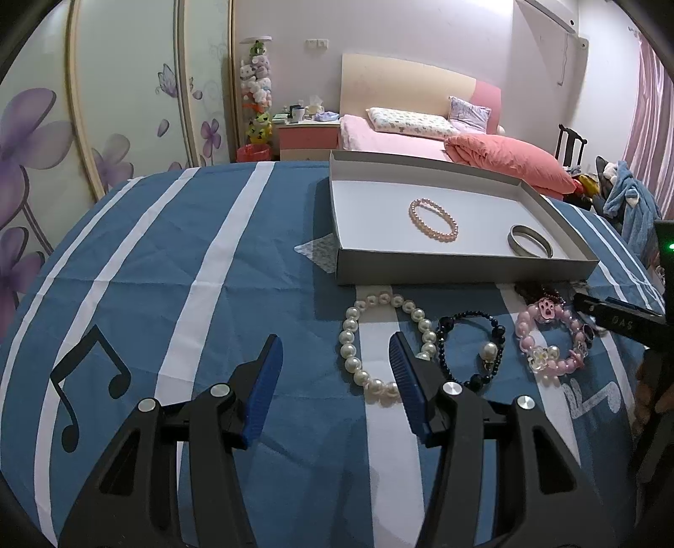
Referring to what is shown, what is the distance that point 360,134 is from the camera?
1.480 m

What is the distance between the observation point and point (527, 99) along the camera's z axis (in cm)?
160.9

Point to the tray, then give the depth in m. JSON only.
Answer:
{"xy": [464, 268], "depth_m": 0.183}

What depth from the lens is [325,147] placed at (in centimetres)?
175.4

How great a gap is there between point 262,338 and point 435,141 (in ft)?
6.090

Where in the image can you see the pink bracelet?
(548,337)

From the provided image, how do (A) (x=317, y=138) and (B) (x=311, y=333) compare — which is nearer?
(B) (x=311, y=333)

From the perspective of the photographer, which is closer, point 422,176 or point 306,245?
point 306,245

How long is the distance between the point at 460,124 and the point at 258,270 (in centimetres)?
218.2

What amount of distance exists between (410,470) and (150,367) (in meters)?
0.169

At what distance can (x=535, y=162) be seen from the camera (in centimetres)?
95.2

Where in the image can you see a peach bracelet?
(433, 219)

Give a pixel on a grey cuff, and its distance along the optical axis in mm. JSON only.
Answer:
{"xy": [530, 241], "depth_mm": 255}

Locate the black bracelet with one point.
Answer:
[474,348]

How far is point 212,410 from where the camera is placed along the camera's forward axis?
0.206ft

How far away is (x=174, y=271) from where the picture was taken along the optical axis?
19.4cm

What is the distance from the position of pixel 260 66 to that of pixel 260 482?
2.126 m

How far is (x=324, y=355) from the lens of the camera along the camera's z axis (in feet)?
0.500

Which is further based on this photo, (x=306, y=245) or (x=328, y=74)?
(x=328, y=74)

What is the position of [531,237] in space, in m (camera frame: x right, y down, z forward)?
(0.249, -0.046, 0.262)

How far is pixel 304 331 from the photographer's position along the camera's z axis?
16.4 cm

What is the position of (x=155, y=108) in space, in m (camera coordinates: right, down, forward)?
(-0.826, -0.755, 0.784)

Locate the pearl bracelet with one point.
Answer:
[358, 346]
